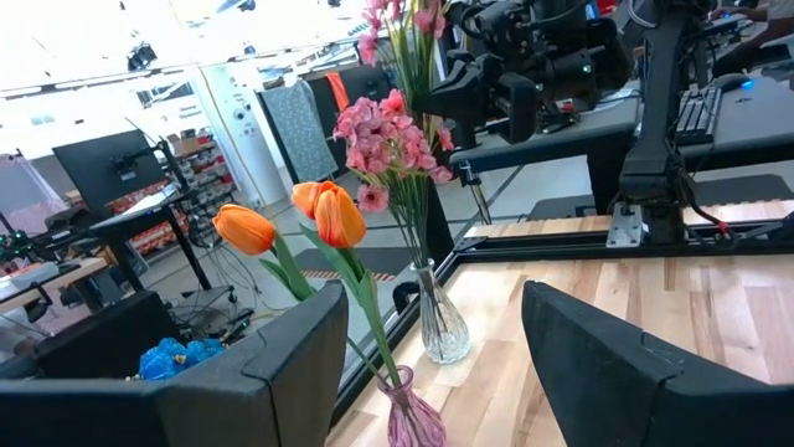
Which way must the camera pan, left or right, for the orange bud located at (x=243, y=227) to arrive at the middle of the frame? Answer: Left
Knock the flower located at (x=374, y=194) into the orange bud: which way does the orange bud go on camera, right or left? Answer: Left
